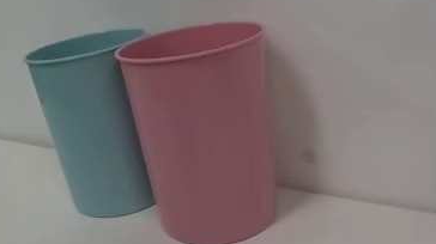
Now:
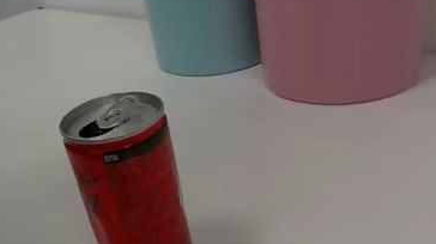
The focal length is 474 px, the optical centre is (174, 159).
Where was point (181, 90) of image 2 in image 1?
[92, 233]
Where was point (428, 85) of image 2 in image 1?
[283, 222]
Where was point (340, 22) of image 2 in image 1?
[208, 188]
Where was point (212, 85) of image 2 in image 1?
[118, 227]
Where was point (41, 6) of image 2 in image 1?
out of view
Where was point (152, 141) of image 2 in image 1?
out of view
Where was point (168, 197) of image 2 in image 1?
out of view
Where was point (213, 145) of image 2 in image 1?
out of view
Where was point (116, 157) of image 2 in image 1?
out of view
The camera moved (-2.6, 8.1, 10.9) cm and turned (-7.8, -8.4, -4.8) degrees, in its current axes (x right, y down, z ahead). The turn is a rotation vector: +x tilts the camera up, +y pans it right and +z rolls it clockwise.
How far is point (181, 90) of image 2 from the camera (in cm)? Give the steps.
Match in image 1: (92, 233)
Lens distortion: small
Without the rotation = (92, 233) rotated by (7.8, 8.4, 4.8) degrees = (160, 163)
Parallax in y = 163 - 90 = 73 px
Pixels from centre = 163 - 159 = 4 px
Depth = (focal length × move down - pixels from centre × move ahead) / parallax = (474 × 8.1 - 4 × 10.9) / 73 = (3839.4 - 43.6) / 73 = 3795.8 / 73 = 52.0 cm
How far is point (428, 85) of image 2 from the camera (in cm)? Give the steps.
Match in image 1: (283, 222)
Lens distortion: small
Without the rotation = (283, 222) rotated by (7.8, 8.4, 4.8) degrees = (354, 171)
Parallax in y = 171 - 85 = 86 px
Pixels from centre = 171 - 159 = 12 px
Depth = (focal length × move down - pixels from centre × move ahead) / parallax = (474 × 8.1 - 12 × 10.9) / 86 = (3839.4 - 130.8) / 86 = 3708.6 / 86 = 43.1 cm
